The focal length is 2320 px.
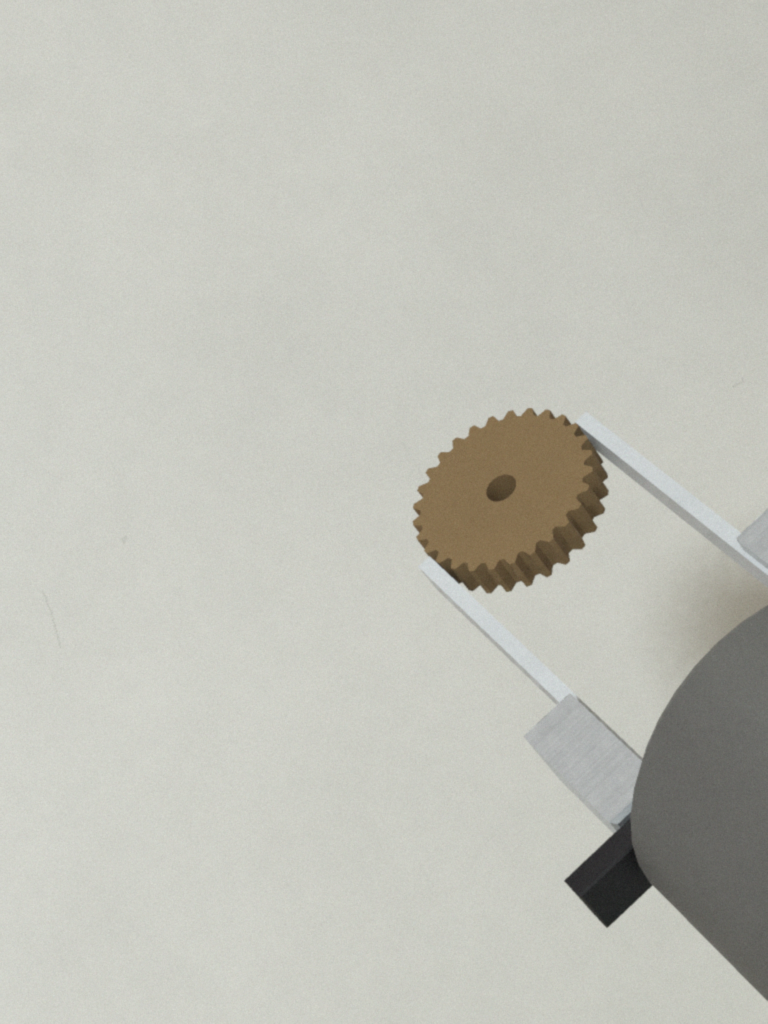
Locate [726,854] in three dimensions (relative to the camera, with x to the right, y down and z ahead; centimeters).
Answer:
(6.4, 6.4, 43.1)

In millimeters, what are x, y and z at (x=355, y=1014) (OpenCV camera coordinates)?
(-8, 146, 672)

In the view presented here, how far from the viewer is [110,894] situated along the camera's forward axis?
2.215 feet

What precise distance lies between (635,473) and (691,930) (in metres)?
0.206

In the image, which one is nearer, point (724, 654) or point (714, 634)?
point (724, 654)

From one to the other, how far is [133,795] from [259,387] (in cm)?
13.3

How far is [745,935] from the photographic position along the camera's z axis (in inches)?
16.97

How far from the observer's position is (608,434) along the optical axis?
0.541 meters

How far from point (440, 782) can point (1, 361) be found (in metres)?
0.187

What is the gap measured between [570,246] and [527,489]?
8.61 inches

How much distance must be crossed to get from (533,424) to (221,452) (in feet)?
0.597

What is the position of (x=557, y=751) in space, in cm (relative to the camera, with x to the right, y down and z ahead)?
(3.7, 5.1, 48.9)

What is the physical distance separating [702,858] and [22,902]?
11.45 inches

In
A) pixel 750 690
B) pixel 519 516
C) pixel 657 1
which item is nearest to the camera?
pixel 750 690

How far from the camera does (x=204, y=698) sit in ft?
2.276

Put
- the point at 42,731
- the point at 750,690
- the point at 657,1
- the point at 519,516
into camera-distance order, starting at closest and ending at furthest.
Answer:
the point at 750,690, the point at 519,516, the point at 42,731, the point at 657,1

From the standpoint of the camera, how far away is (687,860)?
0.442 metres

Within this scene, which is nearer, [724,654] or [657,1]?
[724,654]

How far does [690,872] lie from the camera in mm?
442

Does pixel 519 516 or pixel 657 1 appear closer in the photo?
pixel 519 516

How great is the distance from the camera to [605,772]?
0.480 meters

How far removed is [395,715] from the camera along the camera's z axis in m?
0.698

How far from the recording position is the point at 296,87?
752mm
